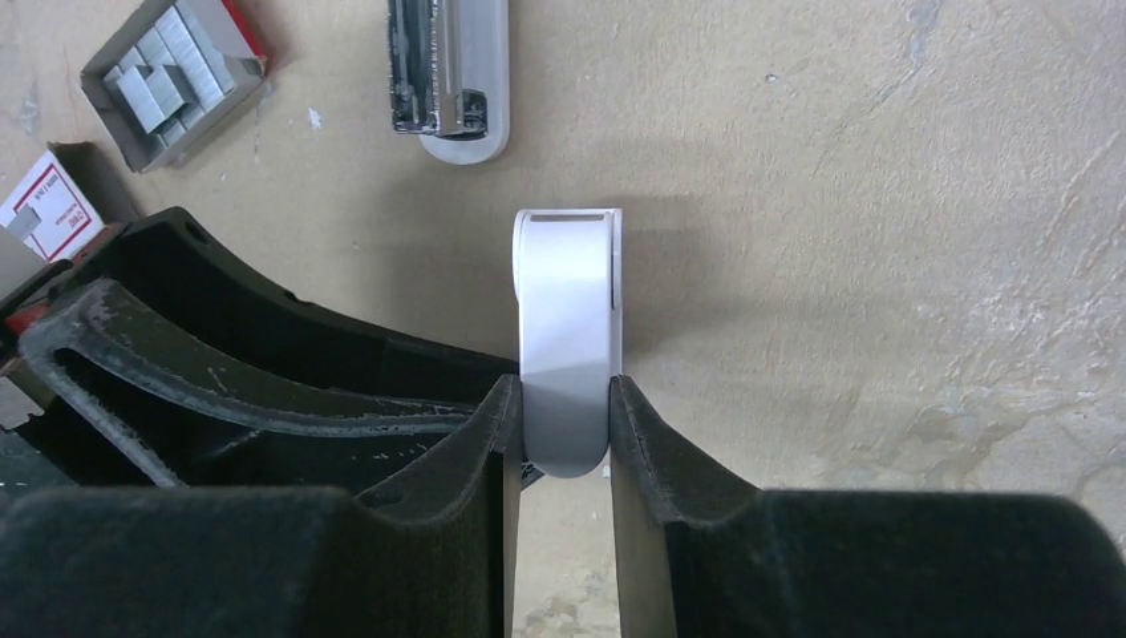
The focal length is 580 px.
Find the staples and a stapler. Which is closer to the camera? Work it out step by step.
Staples: pixel (160, 80), depth ≈ 20.4 cm
Stapler: pixel (458, 80), depth ≈ 16.0 cm
Compare the depths: 16.0 < 20.4
Closer to the camera: stapler
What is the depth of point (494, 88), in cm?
16.8
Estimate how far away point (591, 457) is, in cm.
14.1
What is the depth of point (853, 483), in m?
0.18
